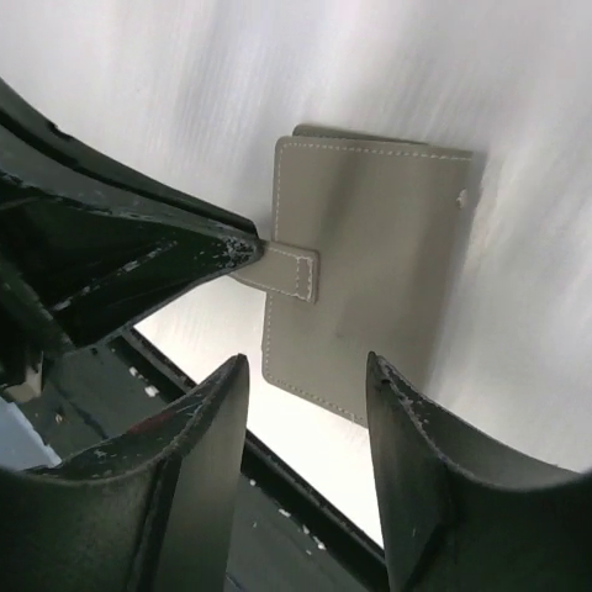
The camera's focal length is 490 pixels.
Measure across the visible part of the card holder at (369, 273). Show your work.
Physical span ≈ 11.7 cm
Edge pixels: (308, 401), (385, 137)
Span in the image = √((385 − 308)² + (401 − 137)²) = 275 px
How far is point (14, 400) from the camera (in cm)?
16.4
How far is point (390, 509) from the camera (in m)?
0.09
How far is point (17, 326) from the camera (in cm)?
15.7
